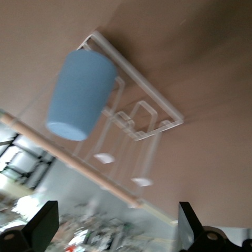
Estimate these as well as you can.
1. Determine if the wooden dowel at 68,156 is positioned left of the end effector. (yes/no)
Yes.
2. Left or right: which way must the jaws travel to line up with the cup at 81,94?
left
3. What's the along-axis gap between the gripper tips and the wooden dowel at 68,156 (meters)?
0.126
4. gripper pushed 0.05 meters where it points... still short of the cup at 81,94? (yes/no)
Yes.
